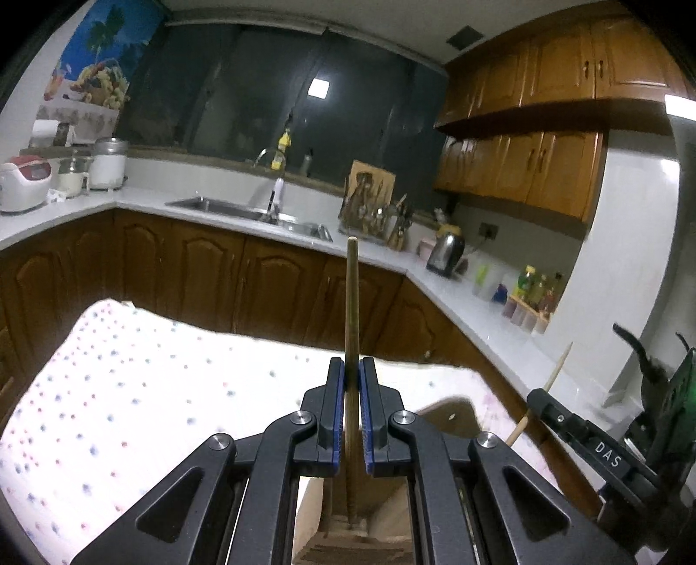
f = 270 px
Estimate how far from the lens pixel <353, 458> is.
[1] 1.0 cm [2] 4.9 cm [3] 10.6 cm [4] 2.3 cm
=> [3]
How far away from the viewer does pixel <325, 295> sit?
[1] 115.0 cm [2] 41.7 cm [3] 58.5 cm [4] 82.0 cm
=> [1]
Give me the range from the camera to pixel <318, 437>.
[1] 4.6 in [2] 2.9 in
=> [2]
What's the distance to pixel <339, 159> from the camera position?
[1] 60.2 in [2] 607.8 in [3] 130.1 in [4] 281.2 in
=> [1]
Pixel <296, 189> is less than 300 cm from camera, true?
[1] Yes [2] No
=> [1]
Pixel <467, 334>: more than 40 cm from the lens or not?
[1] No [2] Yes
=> [2]
